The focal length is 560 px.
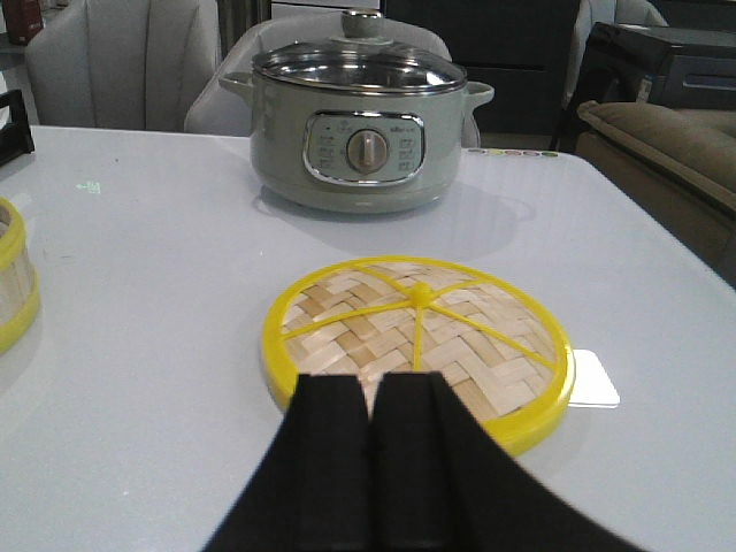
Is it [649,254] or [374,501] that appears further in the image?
[649,254]

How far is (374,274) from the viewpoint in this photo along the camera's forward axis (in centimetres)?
44.6

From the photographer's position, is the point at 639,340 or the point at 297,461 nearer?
the point at 297,461

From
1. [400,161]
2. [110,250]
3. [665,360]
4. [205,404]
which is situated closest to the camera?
[205,404]

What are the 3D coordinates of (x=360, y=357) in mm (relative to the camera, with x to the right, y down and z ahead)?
(-2, 59, 354)

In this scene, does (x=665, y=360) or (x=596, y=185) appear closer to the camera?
(x=665, y=360)

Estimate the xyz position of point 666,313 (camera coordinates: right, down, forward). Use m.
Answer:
(0.255, 0.043, 0.482)

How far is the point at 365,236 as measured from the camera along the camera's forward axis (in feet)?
1.894

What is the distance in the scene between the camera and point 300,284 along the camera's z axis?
0.447 meters

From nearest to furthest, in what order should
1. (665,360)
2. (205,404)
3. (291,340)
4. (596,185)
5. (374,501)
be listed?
(374,501), (205,404), (291,340), (665,360), (596,185)

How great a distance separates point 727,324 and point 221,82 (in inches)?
21.12

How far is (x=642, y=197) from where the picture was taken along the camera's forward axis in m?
1.352

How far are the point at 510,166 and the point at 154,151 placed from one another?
0.492 meters

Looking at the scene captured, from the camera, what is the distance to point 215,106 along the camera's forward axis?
0.913 metres

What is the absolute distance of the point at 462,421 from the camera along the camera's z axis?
96 mm

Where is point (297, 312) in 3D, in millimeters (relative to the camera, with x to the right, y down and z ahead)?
(-48, 36, 408)

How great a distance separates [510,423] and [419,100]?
337 millimetres

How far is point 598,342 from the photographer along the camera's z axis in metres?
0.438

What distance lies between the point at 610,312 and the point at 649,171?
3.265 ft

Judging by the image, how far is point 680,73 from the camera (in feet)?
5.354

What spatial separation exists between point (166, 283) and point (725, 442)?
1.368 feet

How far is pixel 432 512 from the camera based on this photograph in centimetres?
8.0

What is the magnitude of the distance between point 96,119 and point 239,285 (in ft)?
4.005
